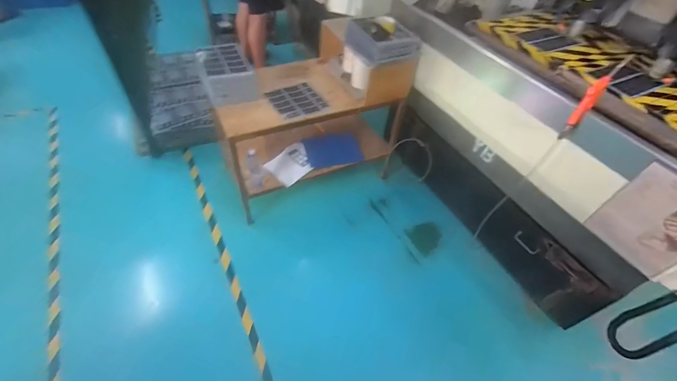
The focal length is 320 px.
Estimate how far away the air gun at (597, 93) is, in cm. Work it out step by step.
Opposite edges: (625, 58), (559, 139)
Physical size ≈ 29.5 cm
Size in pixels = √((625 - 559)² + (139 - 58)²) = 104 px
Distance = focal length · physical size / size in pixels = 320 · 29.5 / 104 = 90.8 cm
